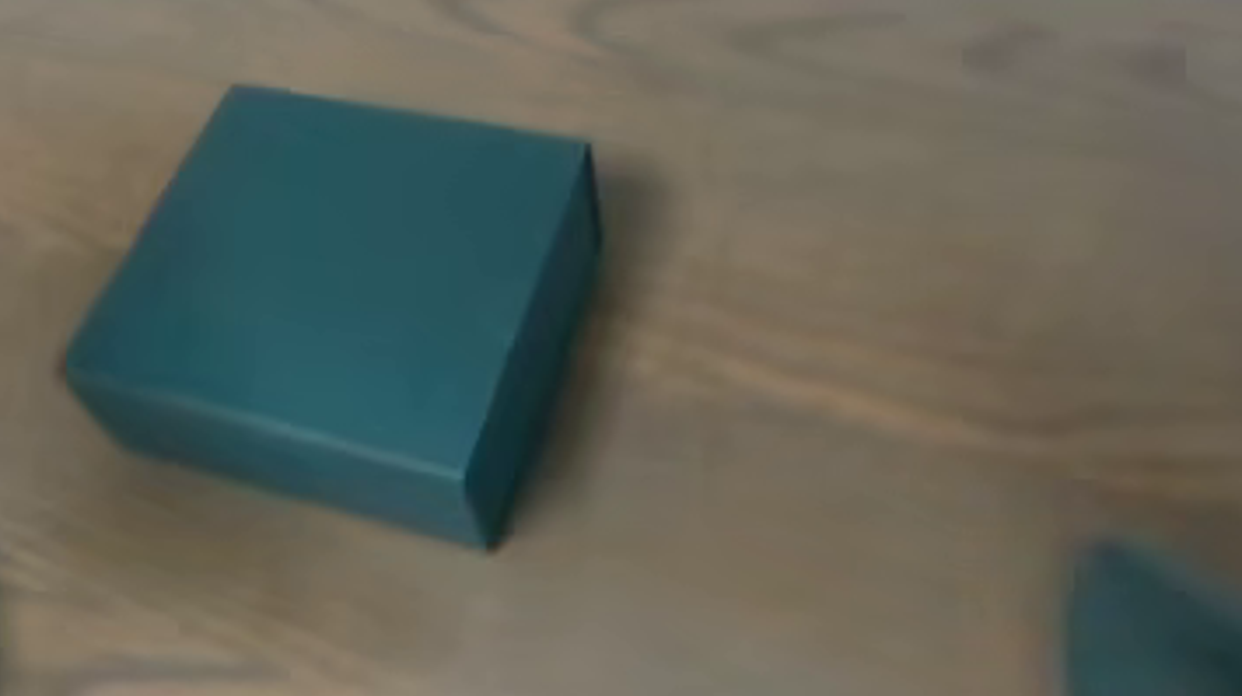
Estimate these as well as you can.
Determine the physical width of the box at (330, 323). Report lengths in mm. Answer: Just about 214 mm.
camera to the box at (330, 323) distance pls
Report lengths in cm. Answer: Close to 50.8 cm.
